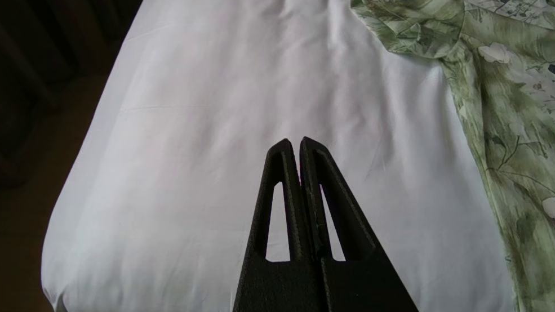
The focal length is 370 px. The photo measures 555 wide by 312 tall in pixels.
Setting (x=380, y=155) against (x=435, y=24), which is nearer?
(x=380, y=155)

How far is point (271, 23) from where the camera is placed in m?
0.508

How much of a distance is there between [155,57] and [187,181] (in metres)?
0.192

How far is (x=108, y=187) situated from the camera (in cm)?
32.1

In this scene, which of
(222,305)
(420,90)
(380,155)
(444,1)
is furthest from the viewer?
(444,1)

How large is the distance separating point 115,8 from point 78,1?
0.312 metres

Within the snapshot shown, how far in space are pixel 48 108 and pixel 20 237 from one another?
462 mm

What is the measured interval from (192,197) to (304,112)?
156mm

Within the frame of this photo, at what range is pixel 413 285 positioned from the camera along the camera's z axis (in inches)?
12.03

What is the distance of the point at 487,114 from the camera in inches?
15.92

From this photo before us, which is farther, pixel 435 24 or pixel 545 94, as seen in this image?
pixel 435 24

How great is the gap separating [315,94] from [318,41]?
10.4 cm

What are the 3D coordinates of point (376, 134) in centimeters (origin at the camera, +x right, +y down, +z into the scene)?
(10.4, -2.2, 38.9)

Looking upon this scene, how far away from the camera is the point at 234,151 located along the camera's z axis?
0.368 m

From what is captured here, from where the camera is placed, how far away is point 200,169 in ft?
1.153

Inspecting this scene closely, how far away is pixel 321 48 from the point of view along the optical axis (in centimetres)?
47.8

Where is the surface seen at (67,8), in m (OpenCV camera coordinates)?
(-0.730, -0.510, 1.234)

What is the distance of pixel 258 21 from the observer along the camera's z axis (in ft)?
1.673

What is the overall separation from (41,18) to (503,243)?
4.704 ft

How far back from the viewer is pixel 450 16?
503 millimetres

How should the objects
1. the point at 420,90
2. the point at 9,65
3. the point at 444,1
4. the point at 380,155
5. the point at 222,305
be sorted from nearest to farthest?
1. the point at 222,305
2. the point at 380,155
3. the point at 420,90
4. the point at 444,1
5. the point at 9,65

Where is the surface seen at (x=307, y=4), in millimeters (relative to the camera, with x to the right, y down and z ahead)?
(42, -222, 541)
